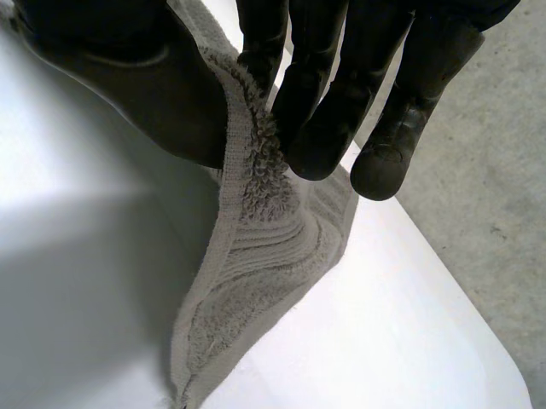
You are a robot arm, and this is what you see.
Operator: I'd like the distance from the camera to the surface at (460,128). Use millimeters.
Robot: 589 mm.
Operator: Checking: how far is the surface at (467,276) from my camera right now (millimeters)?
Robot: 617 mm.
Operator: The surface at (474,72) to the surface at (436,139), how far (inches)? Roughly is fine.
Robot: 5 in.
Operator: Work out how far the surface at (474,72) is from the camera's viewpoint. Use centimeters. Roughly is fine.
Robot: 57 cm.
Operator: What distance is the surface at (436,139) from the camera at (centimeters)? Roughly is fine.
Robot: 61 cm.
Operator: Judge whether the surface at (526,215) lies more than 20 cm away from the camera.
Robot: Yes.
